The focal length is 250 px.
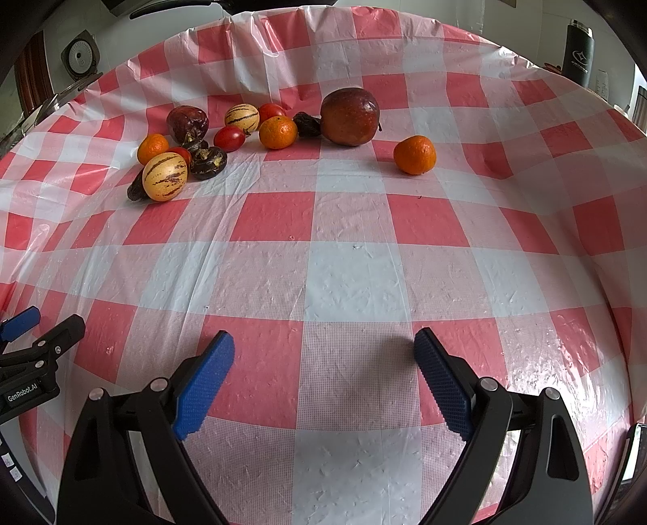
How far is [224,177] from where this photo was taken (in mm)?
213

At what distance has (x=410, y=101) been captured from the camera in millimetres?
249

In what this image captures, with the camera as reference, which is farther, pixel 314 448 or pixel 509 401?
pixel 314 448

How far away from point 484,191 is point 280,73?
27.7 centimetres

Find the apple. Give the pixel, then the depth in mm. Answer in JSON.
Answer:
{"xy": [350, 116], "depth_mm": 203}

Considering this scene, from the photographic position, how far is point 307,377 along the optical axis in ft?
0.36

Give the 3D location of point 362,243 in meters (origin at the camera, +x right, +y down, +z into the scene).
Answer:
(0.024, -0.016, 0.158)

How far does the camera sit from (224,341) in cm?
10.3

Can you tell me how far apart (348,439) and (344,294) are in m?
0.08

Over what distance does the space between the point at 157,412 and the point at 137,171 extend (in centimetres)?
33.8

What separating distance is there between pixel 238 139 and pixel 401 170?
0.579ft

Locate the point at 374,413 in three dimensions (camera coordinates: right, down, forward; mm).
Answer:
(23, 66, 97)

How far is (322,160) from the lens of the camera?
22.4 cm

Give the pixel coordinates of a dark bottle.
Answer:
[579, 53]

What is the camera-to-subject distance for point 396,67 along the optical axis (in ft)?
0.74

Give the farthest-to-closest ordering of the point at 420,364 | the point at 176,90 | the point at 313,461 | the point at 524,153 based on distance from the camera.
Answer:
the point at 176,90 > the point at 524,153 > the point at 420,364 > the point at 313,461

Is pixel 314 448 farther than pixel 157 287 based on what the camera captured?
No

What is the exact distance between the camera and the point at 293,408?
0.10 metres

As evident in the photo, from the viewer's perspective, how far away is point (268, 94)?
0.858 feet
